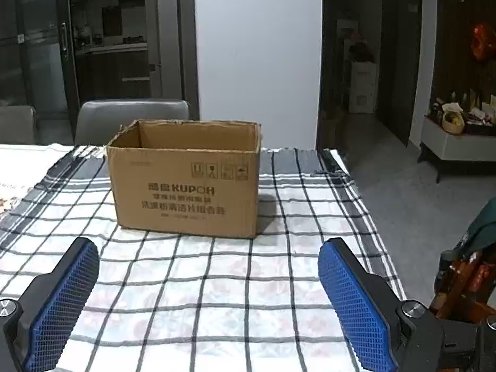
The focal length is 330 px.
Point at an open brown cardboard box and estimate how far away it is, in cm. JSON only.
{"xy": [186, 179], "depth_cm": 48.3}
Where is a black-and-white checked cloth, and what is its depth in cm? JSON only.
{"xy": [204, 314], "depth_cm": 37.4}
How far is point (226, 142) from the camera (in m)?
0.604
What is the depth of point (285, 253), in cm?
47.5
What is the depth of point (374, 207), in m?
1.790
